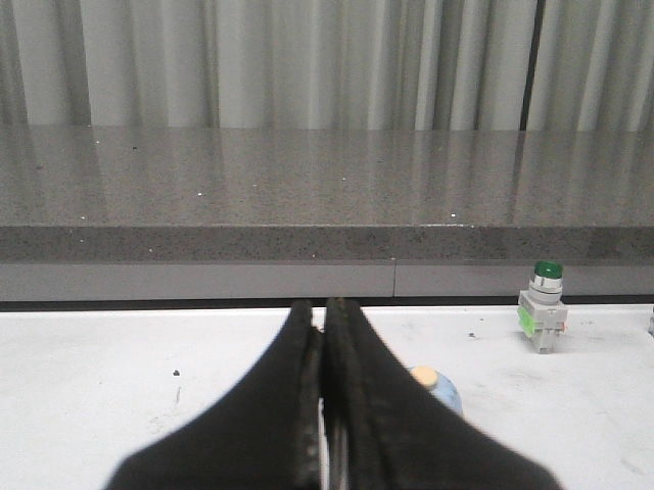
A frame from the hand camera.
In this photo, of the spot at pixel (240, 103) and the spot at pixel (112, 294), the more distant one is the spot at pixel (240, 103).
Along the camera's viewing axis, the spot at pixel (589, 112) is 112.5 cm out.
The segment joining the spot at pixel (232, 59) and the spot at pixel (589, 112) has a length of 79.1 cm.
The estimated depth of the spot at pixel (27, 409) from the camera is 38.8 cm.
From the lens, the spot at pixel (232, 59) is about 105.4 cm away.
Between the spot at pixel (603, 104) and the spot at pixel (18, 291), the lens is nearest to the spot at pixel (18, 291).
